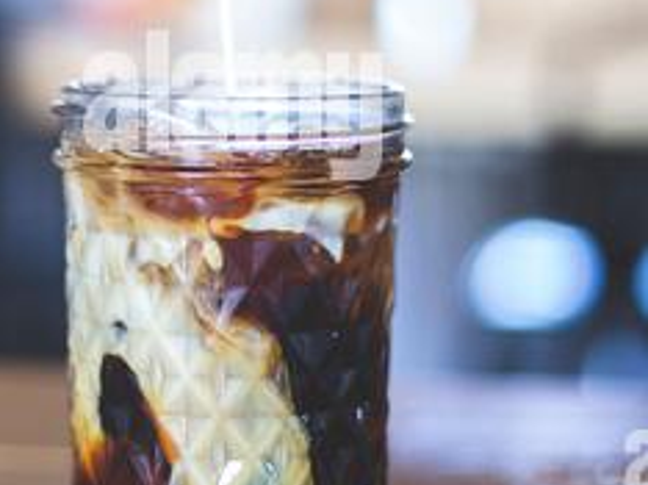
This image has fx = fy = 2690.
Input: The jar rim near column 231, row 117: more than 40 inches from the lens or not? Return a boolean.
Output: False
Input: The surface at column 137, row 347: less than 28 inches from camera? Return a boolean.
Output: True
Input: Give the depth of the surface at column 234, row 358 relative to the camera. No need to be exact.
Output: Seen from the camera, the surface at column 234, row 358 lies at a depth of 21 inches.
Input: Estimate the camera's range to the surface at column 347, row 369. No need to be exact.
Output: The range from the camera to the surface at column 347, row 369 is 21 inches.
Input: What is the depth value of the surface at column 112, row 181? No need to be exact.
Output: The range from the camera to the surface at column 112, row 181 is 21 inches.
